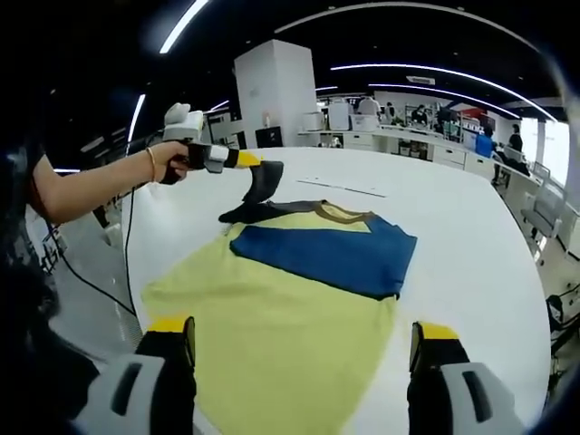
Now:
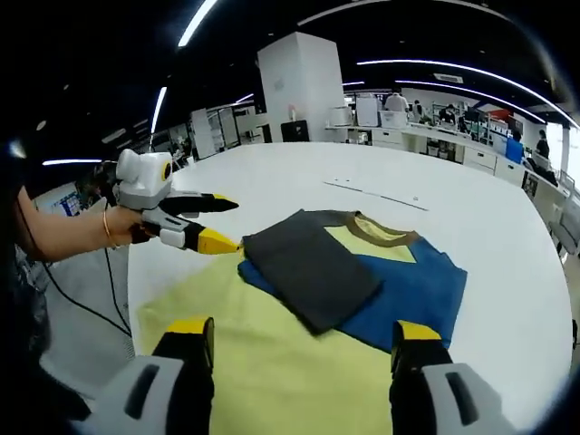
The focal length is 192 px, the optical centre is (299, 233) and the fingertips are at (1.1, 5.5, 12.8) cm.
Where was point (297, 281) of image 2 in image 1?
[278, 251]
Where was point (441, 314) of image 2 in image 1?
[393, 265]
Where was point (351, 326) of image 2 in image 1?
[322, 276]
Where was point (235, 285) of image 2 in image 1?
[227, 256]
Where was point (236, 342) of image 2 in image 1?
[232, 297]
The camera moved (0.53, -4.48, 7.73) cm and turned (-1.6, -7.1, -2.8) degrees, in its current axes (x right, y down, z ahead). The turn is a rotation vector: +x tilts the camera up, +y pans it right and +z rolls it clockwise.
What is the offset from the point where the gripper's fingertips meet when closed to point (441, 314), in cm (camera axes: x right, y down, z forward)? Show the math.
Same point in image 1: (393, 265)
Lens distortion: too large to triangulate
Estimated depth ≈ 16.2 cm
Right of the camera ≈ 16.5 cm
Down from the camera ≈ 9.4 cm
From the fingertips = (right, down, depth) − fingertips = (16.5, 9.4, 16.2) − (1.1, 5.5, 12.8) = (15.4, 3.9, 3.4) cm
Between the fingers? no
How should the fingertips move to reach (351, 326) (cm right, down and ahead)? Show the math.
Same point in image 1: (322, 276)
Lens distortion: too large to triangulate
Estimated depth ≈ 18.4 cm
Right of the camera ≈ 5.6 cm
Down from the camera ≈ 10.1 cm
From the fingertips = (right, down, depth) − fingertips = (5.6, 10.1, 18.4) − (1.1, 5.5, 12.8) = (4.5, 4.6, 5.6) cm
Between the fingers? no
